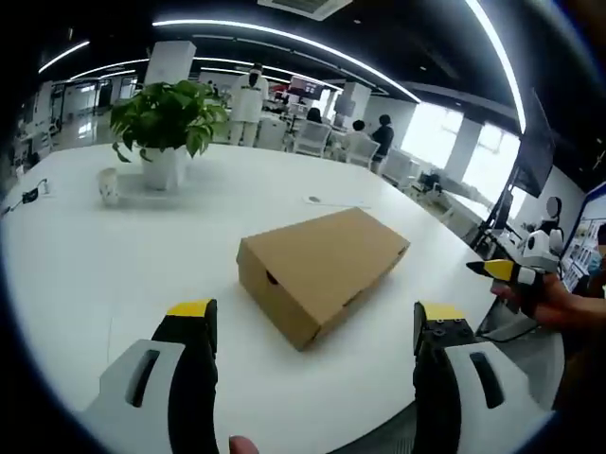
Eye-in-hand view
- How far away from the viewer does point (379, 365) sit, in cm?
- Point (379, 365) sits about 22.8 centimetres away.
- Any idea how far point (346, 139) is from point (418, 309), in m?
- Around 3.410 metres.
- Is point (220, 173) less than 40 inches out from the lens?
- Yes.
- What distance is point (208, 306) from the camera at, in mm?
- About 91 millimetres.
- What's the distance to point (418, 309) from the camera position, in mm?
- Approximately 94 millimetres.
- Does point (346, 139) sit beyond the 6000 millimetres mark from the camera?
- No.
